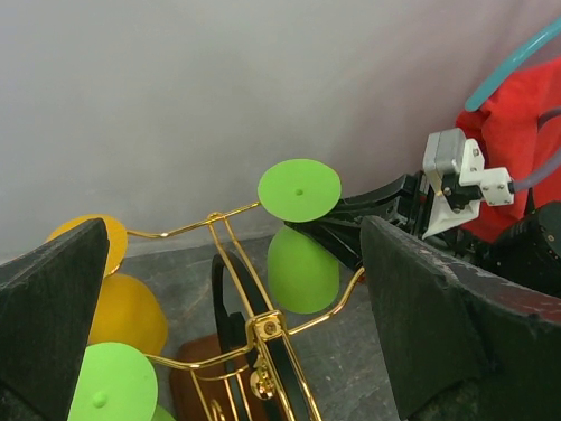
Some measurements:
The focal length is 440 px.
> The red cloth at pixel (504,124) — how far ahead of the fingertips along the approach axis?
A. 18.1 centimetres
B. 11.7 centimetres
A
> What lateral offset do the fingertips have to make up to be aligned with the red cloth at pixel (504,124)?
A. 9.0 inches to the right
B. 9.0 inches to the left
A
